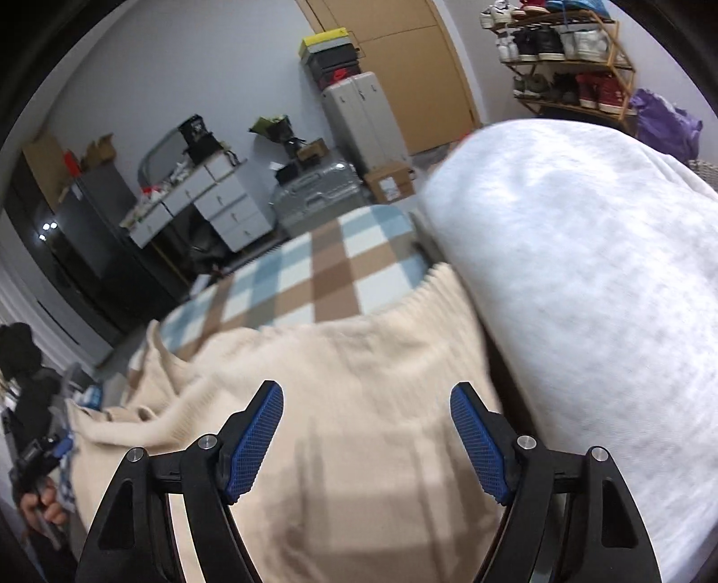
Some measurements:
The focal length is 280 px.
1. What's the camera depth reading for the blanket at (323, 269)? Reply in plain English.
The blanket at (323, 269) lies at roughly 14.8 inches from the camera.
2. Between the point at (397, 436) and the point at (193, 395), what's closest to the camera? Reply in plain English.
Of the point at (397, 436) and the point at (193, 395), nearest the camera position is the point at (397, 436).
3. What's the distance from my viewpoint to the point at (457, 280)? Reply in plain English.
The scene depth at the point at (457, 280) is 6.1 inches.
